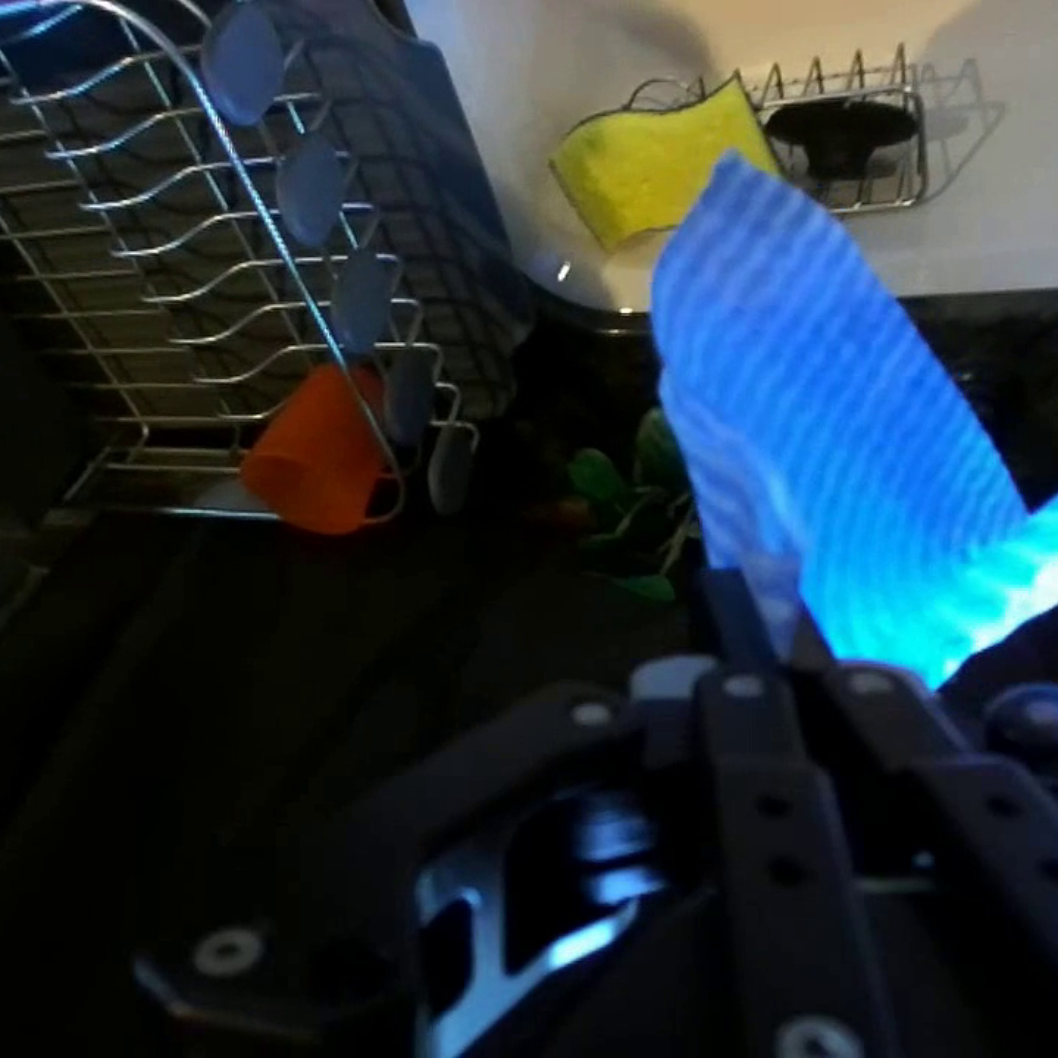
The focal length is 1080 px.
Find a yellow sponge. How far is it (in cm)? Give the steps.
Pixel: (635, 156)
Edges: (570, 199), (756, 117)
Apparent span = sqrt((756 - 570)^2 + (199 - 117)^2) = 203 px
Real span ≈ 11.9 cm
Distance from the camera = focal length * real span / apparent span = 1080 * 11.9 / 203 = 63.3 cm
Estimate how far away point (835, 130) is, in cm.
59.5
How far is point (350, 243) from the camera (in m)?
0.587
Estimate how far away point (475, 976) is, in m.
0.105
